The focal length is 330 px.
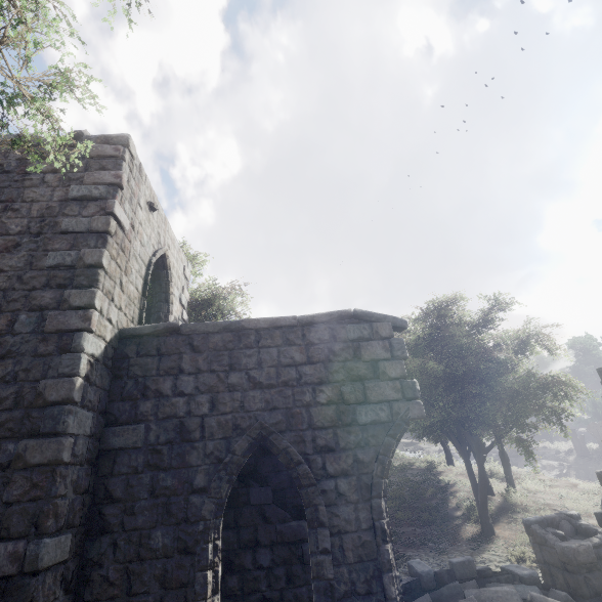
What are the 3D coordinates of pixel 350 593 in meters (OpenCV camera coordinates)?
(0.78, 4.58, 5.17)

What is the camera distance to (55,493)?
4.66 metres

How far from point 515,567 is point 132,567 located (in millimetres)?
8888

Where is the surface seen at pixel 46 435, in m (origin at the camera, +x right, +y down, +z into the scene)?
(-3.76, 2.00, 4.92)

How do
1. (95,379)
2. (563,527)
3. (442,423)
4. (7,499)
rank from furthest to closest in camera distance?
(442,423) > (563,527) > (95,379) > (7,499)

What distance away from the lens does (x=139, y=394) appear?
631 centimetres

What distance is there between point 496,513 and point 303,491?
14.7 m

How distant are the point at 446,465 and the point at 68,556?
29265 millimetres

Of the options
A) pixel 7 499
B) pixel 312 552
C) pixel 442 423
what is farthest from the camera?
pixel 442 423

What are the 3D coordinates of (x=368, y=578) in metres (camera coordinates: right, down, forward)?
(1.07, 4.43, 5.26)

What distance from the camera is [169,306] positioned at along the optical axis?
33.2 ft

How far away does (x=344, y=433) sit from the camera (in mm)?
6194

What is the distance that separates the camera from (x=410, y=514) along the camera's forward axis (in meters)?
16.6

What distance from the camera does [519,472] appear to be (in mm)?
21422

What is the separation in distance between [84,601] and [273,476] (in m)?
4.44

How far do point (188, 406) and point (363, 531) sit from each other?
3.76 metres

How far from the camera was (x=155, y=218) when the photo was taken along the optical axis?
30.8ft

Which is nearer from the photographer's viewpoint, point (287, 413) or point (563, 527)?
point (287, 413)

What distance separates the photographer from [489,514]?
14903mm

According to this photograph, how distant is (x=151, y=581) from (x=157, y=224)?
26.5ft

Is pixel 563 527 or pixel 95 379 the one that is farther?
pixel 563 527

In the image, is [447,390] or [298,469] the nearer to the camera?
[298,469]

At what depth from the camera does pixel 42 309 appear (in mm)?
5786
